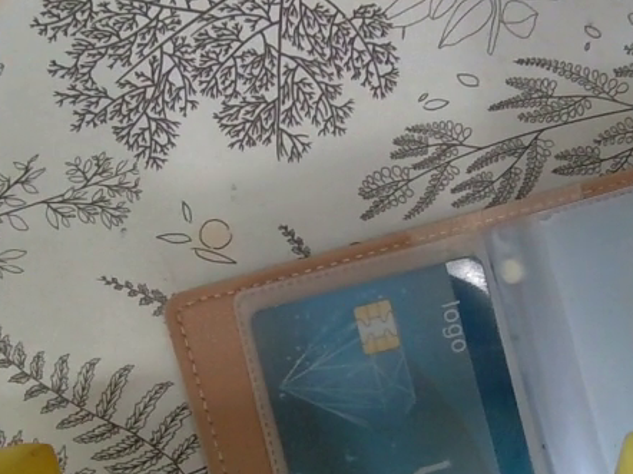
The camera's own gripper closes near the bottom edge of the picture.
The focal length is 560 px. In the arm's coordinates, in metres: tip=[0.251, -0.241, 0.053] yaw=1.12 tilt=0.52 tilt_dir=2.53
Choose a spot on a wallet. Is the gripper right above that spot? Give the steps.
Wallet: at (418, 397)
Going straight down, the gripper lands at: (322, 420)
Offset right in the picture ≈ 0.022 m
Offset up in the picture ≈ 0.004 m
Picture right, in the arm's axes = (cos(yaw), sin(yaw)) = (cos(1.12), sin(1.12)) = (0.436, 0.900)
Picture up, in the arm's axes = (-sin(yaw), cos(yaw)) = (-0.900, 0.436)
Move = offset right × picture right + offset up × picture up = 0.022 × (0.436, 0.900) + 0.004 × (-0.900, 0.436) = (0.006, 0.022) m
Target = tip + move = (0.251, -0.241) + (0.006, 0.022) = (0.257, -0.219) m
Distance to move = √(0.006² + 0.022²) = 0.023 m
Lined up (within 0.02 m)? 0.023 ≥ 0.02, so no
